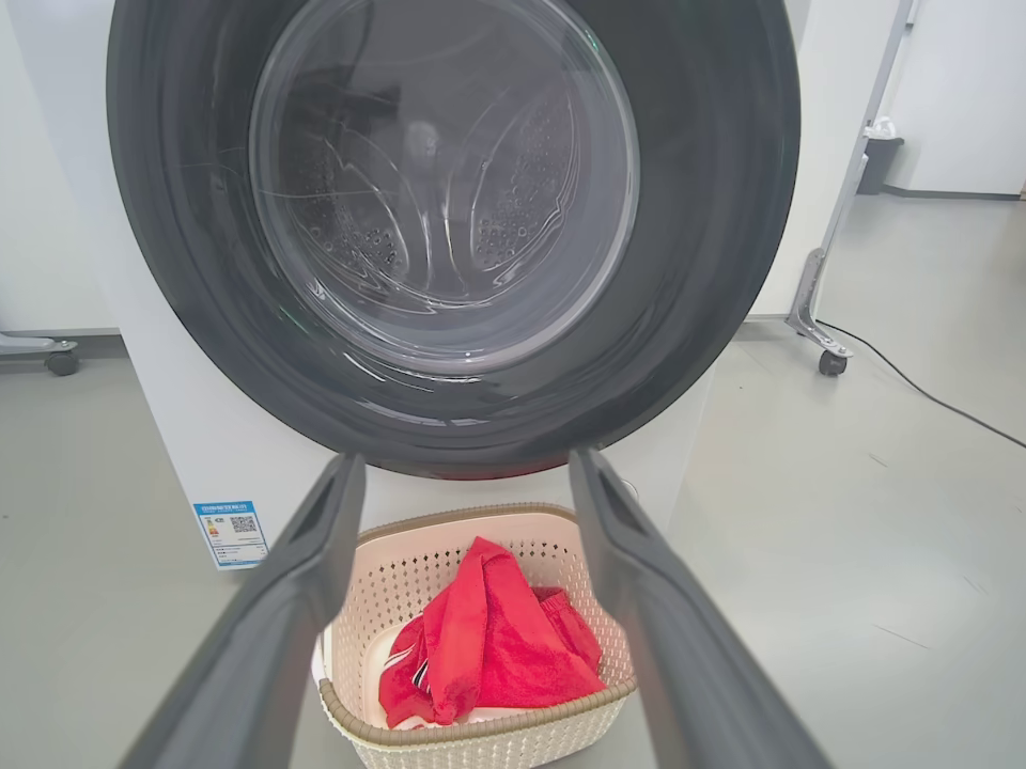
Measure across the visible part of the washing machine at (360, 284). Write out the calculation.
True size ≈ 51.6 cm
Opposite edges: (103, 284), (761, 284)
Apparent size = 761 - 103 = 658 px
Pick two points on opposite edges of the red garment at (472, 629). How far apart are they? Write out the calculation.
True size ≈ 18.0 cm
Opposite edges: (394, 643), (575, 611)
Apparent size = √((575 - 394)² + (643 - 611)²) = 184 px
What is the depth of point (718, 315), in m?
0.373
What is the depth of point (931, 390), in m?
1.034
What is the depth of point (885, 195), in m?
2.831
